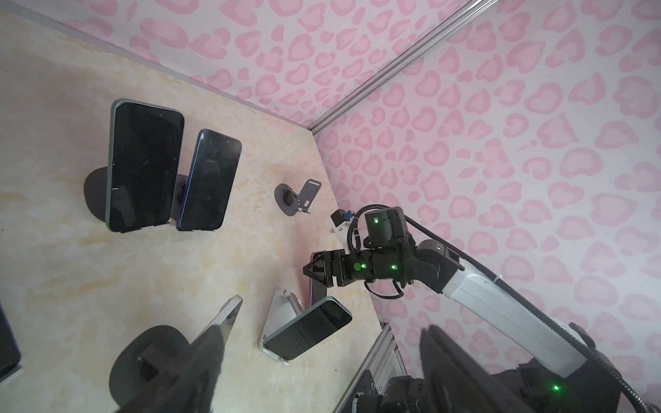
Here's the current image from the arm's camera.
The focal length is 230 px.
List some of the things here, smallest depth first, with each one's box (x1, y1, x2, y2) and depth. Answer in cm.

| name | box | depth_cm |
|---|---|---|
| black smartphone | [105, 99, 184, 232] | 25.9 |
| black phone stand | [109, 325, 189, 407] | 27.7 |
| black phone stand | [84, 167, 108, 222] | 30.1 |
| black smartphone | [177, 129, 242, 230] | 35.6 |
| black smartphone | [263, 296, 352, 361] | 36.8 |
| white phone stand | [258, 288, 303, 366] | 47.4 |
| black phone stand | [274, 179, 322, 216] | 60.5 |

